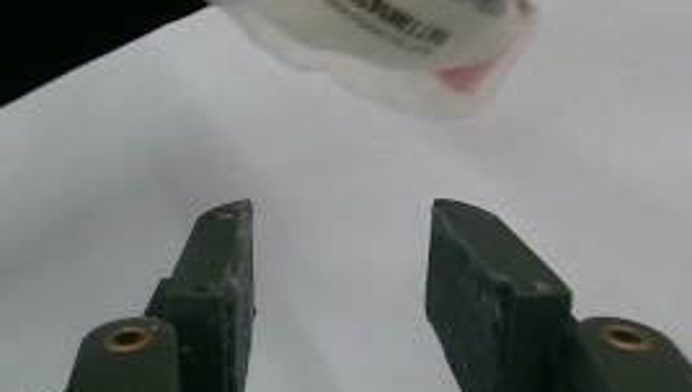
point <205, 171> ↔ point <101, 344> distance (millimetres): 230
point <101, 344> distance from lens (millimetres): 66
sensor-to-point <205, 171> distance (millimetres): 290
